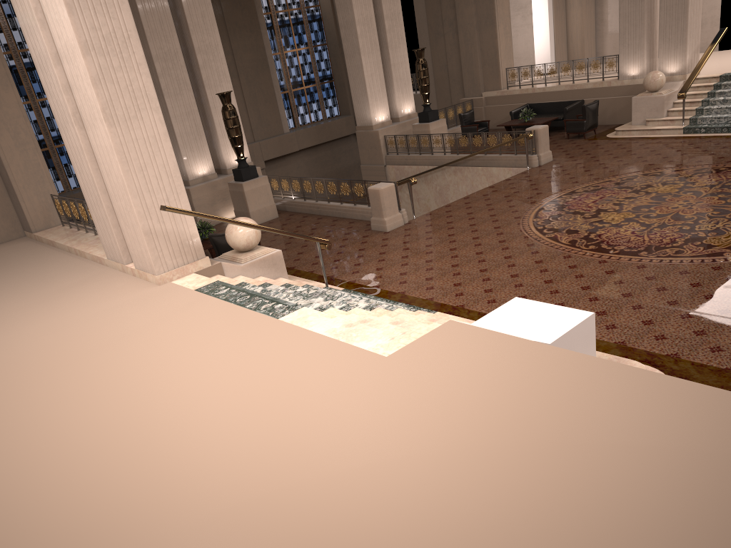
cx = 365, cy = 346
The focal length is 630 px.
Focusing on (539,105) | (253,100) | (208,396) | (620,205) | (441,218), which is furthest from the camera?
(253,100)

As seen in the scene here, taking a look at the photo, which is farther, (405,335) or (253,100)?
(253,100)

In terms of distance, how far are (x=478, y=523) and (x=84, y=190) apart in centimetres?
756

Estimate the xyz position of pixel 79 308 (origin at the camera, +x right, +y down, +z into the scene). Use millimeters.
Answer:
(-3454, -454, 7598)

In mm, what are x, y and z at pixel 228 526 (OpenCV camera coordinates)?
(-762, 1003, 3488)

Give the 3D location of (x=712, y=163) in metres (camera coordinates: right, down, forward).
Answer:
(6.57, -3.47, 11.93)

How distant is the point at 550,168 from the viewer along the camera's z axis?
13.9 m

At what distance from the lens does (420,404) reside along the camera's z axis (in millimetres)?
4262

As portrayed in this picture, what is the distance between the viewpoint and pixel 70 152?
8.33 m

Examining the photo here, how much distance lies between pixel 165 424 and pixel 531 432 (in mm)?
2635

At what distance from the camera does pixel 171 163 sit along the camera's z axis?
300 inches

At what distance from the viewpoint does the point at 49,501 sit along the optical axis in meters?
4.02

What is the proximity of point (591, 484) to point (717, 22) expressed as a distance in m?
21.7

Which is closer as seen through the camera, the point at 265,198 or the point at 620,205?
the point at 620,205

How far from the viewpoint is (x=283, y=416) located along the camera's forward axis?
445 centimetres

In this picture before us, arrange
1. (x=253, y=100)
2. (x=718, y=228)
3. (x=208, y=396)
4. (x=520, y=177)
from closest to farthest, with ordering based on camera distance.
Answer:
(x=208, y=396) → (x=718, y=228) → (x=520, y=177) → (x=253, y=100)

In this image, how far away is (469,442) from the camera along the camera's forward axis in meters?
3.79

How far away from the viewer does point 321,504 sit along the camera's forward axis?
3.51 metres

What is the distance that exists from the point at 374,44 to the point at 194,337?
13.7 metres

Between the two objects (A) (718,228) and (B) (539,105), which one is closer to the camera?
(A) (718,228)

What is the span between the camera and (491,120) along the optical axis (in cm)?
2005

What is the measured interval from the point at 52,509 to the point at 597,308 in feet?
19.4

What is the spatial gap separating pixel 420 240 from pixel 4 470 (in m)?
7.79
